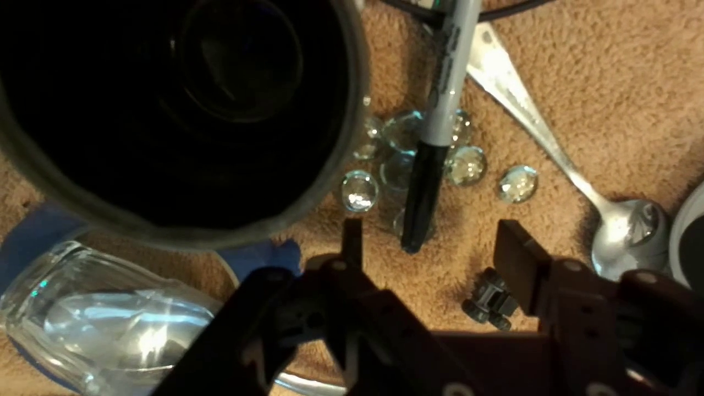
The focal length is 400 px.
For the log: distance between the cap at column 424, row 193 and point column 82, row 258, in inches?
5.2 inches

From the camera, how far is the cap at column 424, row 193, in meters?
0.165 meters

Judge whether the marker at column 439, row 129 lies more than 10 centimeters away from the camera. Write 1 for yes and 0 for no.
1

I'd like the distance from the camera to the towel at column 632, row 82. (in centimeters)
17.0 centimeters

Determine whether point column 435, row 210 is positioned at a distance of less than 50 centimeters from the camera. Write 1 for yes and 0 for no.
1

